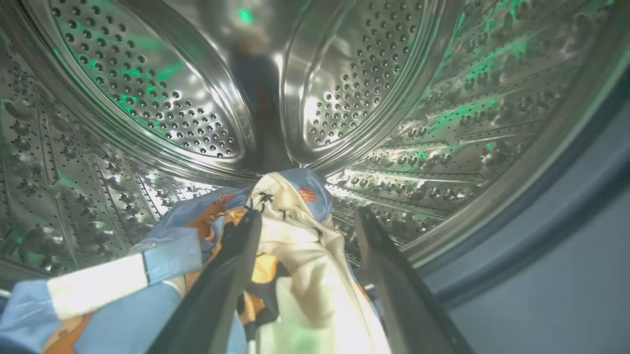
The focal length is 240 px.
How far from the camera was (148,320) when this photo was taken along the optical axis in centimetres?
10.8

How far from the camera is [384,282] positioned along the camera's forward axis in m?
0.073

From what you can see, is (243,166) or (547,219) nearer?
(547,219)

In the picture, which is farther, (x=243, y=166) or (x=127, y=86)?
(x=243, y=166)

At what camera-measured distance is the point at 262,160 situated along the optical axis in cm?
41.4

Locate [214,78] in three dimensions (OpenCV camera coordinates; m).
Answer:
(-0.137, -0.151, 0.320)

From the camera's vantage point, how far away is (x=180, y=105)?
1.127 feet

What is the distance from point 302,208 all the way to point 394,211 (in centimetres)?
14.4

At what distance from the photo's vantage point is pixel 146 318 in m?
0.109

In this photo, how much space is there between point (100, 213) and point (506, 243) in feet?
1.219

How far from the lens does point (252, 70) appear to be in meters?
0.316

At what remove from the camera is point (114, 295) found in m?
0.113

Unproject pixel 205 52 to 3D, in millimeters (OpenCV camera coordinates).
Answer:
(-139, -174, 297)

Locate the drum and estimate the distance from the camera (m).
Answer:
(148,98), 0.329 m

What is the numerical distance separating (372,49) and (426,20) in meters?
0.080

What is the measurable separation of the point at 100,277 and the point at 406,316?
0.138 m

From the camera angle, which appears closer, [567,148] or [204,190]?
[567,148]

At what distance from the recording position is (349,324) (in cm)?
11.9
